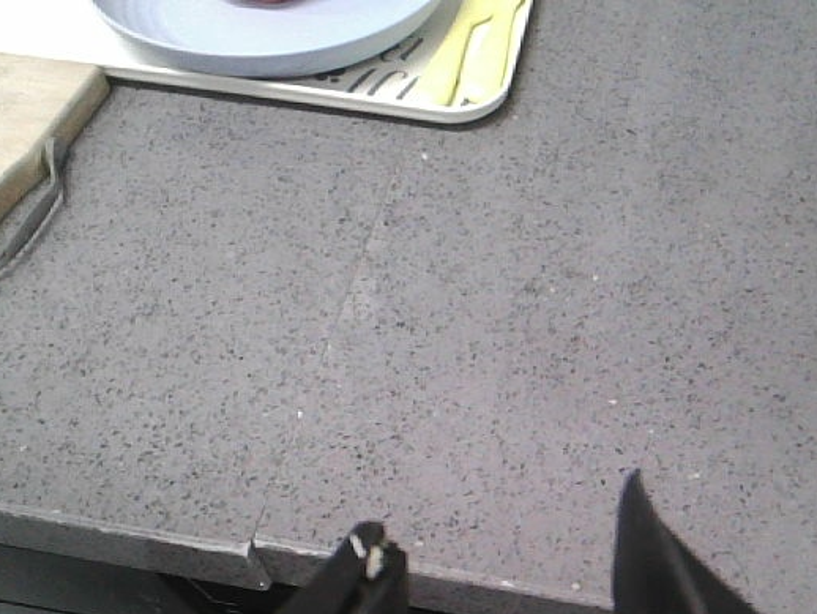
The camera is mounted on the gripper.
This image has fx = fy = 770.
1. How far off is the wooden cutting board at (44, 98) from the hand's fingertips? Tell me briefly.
Something like 42.1 cm.
